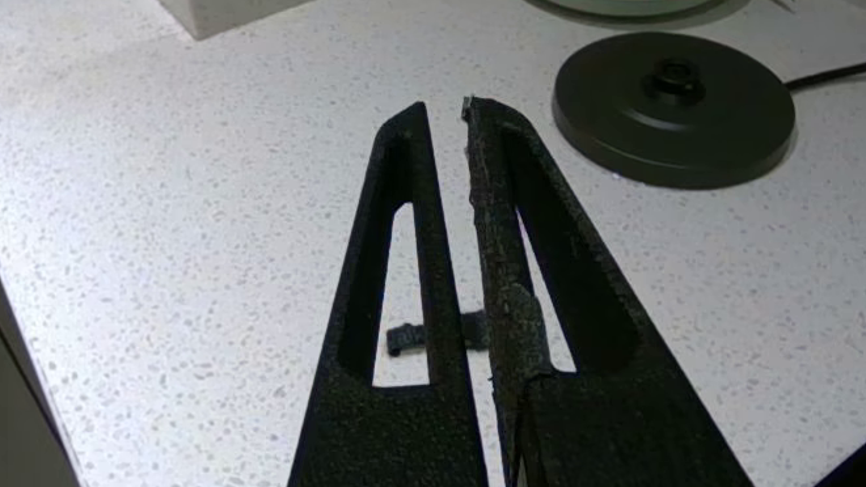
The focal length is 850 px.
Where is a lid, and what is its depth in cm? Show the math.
Location: (674, 106)
Edges: (555, 95), (794, 125)
Size in pixels = sqrt((794 - 555)^2 + (125 - 95)^2) = 241 px
Physical size: about 13.7 cm
Distance from the camera = focal length * physical size / size in pixels = 850 * 13.7 / 241 = 48.3 cm
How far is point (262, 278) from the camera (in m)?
0.429
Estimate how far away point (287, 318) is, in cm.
40.8
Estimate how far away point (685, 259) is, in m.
0.425
